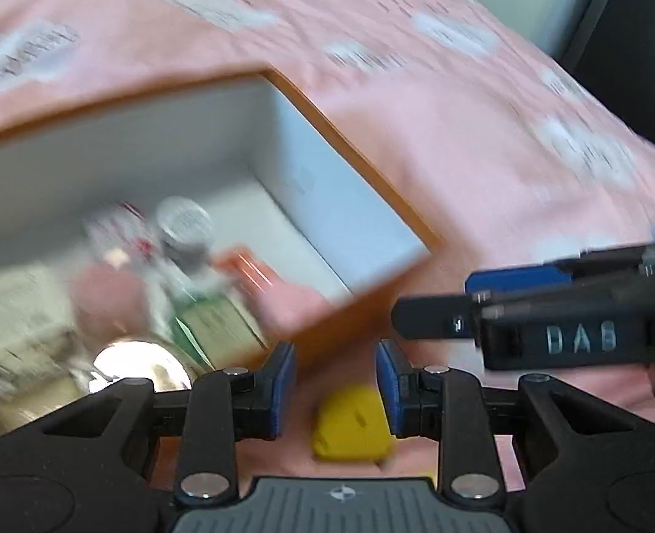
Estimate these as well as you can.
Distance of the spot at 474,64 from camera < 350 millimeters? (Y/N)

N

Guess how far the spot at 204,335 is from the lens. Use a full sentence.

The spot at 204,335 has a depth from the camera of 298 millimeters.

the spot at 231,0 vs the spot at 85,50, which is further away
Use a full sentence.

Seen from the camera, of the spot at 231,0 and the spot at 85,50 the further one is the spot at 231,0.

